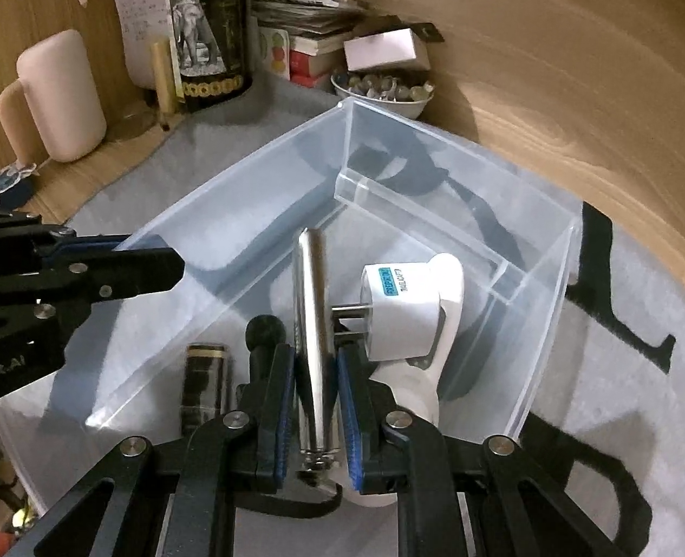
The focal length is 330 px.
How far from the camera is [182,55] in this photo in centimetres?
23.1

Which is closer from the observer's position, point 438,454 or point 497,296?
point 438,454

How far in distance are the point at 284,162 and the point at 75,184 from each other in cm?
25.7

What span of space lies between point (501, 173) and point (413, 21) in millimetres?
256

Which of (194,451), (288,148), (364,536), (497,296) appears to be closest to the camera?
(194,451)

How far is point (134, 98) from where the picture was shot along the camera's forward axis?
354mm

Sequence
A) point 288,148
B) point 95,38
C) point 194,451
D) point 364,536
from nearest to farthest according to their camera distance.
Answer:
1. point 194,451
2. point 364,536
3. point 288,148
4. point 95,38

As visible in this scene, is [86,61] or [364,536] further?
[86,61]

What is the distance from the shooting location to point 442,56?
11.90 inches

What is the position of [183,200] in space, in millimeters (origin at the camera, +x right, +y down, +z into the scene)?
(-69, -34, 133)

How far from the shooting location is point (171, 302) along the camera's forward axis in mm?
183

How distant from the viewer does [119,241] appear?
11.6 centimetres

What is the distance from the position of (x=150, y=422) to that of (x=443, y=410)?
0.504 ft

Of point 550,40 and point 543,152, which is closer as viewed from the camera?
point 550,40

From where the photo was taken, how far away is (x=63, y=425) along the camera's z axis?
0.125 meters

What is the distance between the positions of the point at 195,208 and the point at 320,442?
111 millimetres

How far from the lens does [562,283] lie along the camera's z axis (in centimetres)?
13.0

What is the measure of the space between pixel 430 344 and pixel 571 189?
320mm

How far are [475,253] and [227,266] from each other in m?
0.163

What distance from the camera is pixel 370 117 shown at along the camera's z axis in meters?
0.196

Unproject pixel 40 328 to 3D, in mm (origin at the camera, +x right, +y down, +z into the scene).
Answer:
(-77, 13, 59)

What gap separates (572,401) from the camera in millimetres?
169

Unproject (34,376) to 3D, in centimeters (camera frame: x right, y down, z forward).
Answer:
(-8.2, 2.7, 5.9)
